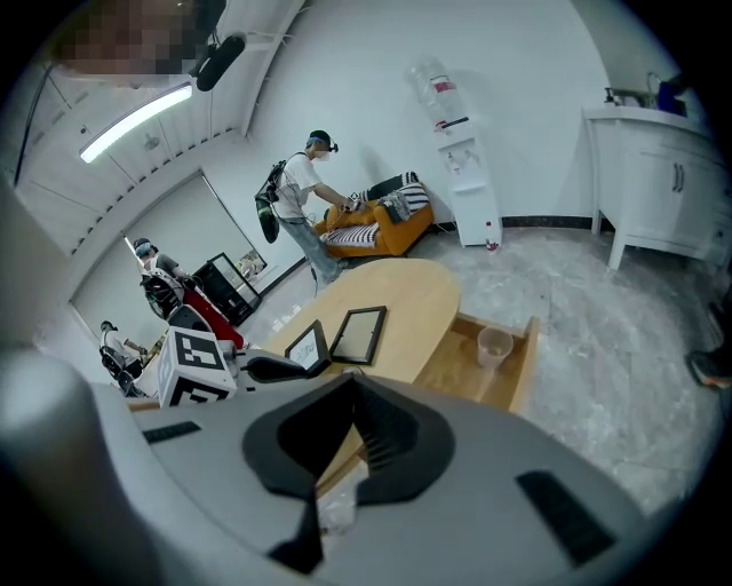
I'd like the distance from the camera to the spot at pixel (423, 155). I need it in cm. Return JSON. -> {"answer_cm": 114.1}
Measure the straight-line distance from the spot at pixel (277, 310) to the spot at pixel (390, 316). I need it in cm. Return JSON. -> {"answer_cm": 197.4}
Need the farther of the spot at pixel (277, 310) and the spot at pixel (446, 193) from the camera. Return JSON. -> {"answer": "spot at pixel (277, 310)"}
